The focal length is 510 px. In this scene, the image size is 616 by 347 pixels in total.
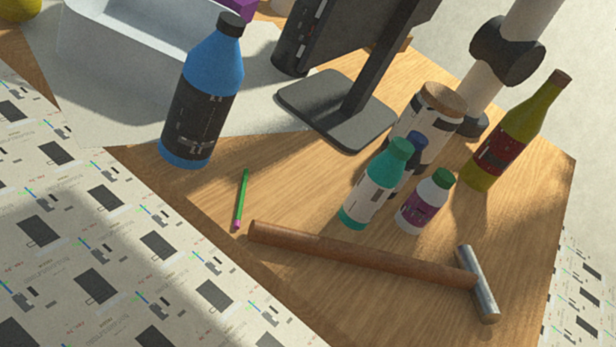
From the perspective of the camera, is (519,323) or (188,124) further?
(519,323)

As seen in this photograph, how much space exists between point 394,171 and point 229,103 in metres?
0.210

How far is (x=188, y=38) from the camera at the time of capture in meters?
0.848

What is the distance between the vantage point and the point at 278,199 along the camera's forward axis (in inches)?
25.51

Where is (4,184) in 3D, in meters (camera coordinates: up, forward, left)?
(-0.034, 1.527, 0.917)

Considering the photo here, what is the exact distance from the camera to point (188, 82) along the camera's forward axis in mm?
549

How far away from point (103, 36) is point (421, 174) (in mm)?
515

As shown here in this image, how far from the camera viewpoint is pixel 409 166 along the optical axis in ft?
2.349

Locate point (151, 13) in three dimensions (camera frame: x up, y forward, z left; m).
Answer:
(0.265, 0.841, 0.259)

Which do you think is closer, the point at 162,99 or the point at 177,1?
the point at 162,99

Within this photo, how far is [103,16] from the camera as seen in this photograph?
784 mm

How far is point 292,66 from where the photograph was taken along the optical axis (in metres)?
0.898

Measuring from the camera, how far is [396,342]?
0.556m

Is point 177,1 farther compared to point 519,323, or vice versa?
point 177,1

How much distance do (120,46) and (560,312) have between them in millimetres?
2265

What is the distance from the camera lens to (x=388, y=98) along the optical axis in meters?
1.022

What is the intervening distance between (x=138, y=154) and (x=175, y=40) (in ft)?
0.973

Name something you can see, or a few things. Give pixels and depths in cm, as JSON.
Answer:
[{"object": "bottle", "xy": [425, 201], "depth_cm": 68.2}, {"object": "jar", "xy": [430, 119], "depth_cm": 76.4}, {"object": "hammer", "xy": [387, 262], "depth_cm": 61.4}, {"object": "pencil", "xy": [241, 199], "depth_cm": 60.7}]
